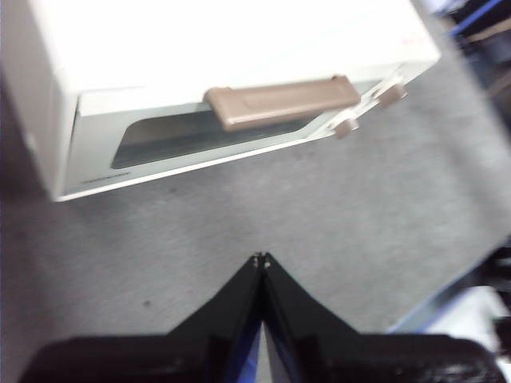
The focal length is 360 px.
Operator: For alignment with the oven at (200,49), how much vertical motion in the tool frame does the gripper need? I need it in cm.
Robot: 7.5 up
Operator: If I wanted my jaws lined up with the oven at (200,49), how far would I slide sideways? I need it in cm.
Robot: 3.8 to the left
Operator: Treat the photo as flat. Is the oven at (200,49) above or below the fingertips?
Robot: above
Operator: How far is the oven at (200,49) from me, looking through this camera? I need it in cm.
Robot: 21.7
